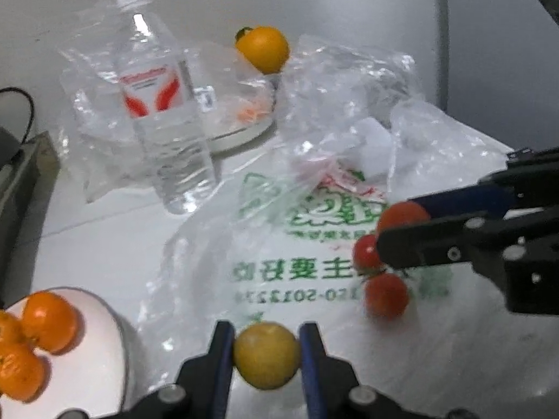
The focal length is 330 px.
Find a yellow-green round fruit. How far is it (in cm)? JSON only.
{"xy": [267, 357], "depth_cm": 10.3}
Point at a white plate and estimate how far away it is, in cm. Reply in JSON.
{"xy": [88, 366], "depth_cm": 19.7}
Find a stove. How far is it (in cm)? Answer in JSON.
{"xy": [1, 239], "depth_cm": 27.9}
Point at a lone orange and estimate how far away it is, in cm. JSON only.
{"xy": [262, 48], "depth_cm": 48.1}
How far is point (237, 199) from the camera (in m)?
0.278
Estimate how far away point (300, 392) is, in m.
0.173
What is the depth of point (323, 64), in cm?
27.4
